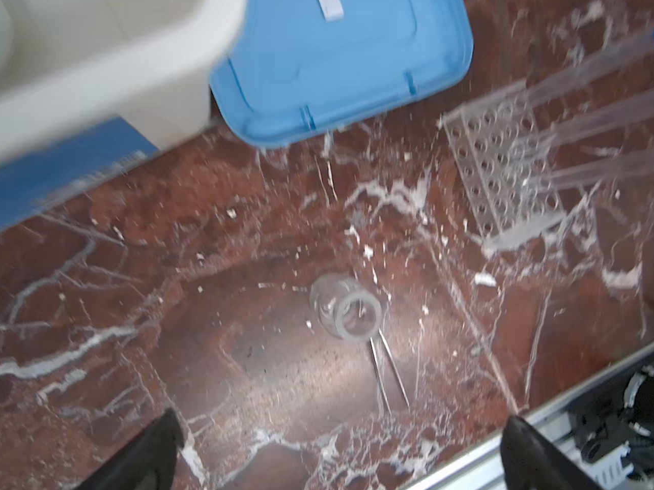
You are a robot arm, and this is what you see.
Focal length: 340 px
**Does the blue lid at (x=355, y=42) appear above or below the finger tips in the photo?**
The blue lid at (x=355, y=42) appears above the finger tips in the photo.

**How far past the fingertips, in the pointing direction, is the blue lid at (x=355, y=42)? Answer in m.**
That'd be 0.292 m.

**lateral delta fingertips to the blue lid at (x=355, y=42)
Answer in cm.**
Roughly 2.0 cm right.

